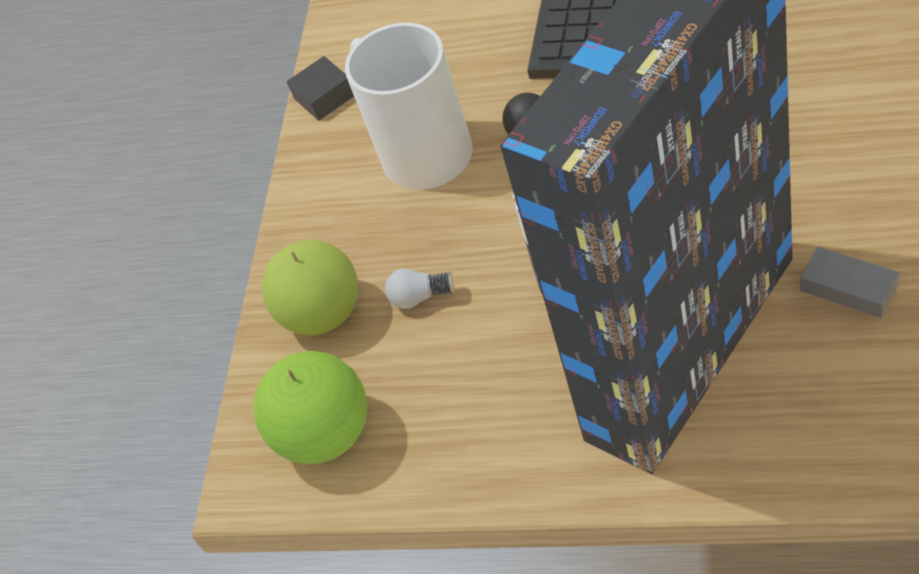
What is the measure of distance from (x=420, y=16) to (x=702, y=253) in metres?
0.480

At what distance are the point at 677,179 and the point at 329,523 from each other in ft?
1.123

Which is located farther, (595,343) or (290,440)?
(290,440)

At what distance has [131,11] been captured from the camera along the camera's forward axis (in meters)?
2.508

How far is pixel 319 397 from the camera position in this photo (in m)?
0.852

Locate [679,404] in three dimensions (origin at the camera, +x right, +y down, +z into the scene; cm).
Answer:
(14.0, 7.5, 83.2)

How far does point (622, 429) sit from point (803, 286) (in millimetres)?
179

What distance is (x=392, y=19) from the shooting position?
3.811 feet

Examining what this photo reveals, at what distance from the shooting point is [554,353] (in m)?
0.912

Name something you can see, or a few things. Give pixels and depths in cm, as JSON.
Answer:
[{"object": "mug", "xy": [413, 114], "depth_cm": 96.7}]

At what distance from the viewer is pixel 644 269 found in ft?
2.313

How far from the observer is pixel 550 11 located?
1.097m

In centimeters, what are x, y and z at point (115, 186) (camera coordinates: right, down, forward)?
(-58.6, -17.2, 222.5)

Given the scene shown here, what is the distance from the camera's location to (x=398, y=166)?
101.6 cm

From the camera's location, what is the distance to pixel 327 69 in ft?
3.635

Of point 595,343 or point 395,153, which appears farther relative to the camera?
point 395,153

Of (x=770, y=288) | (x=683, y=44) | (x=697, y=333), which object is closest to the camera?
(x=683, y=44)

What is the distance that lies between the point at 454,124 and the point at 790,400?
1.089 ft
